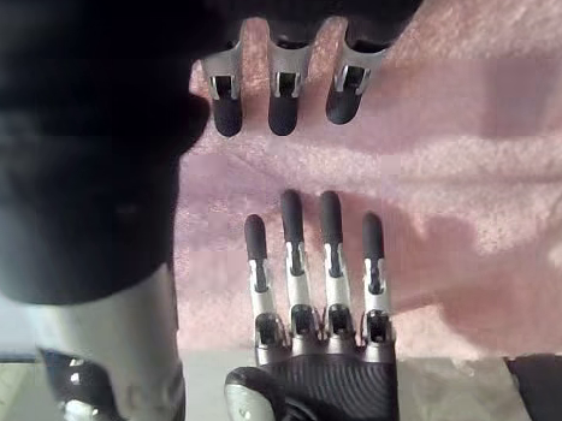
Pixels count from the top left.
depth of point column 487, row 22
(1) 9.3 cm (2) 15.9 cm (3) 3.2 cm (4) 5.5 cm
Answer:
2
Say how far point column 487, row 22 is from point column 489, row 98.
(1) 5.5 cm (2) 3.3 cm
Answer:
2
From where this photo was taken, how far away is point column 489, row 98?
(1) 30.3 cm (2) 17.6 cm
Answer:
2
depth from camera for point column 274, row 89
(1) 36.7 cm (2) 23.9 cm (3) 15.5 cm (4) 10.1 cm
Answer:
3
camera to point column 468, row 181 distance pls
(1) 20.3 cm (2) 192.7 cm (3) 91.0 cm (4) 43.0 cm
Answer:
1
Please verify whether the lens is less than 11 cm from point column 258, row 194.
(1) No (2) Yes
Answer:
1
